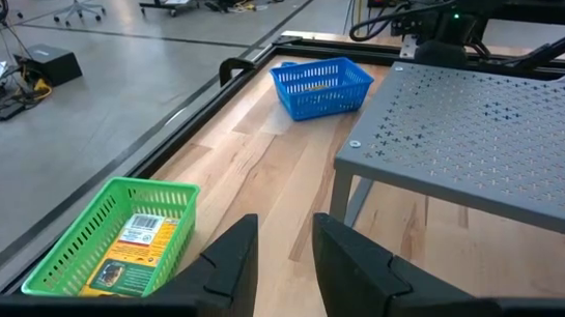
What advance is still needed to bring the fingertips level with the grey perforated slab at (471, 138), in cm? Round it.
18 centimeters

What advance is still needed to bring the fingertips level with the green basket at (130, 196), in cm? Round it.
26 centimeters

If I wanted my jaws lined up with the grey perforated slab at (471, 138), how far would I slide sideways, in cm? Round it.
right: 17 centimeters

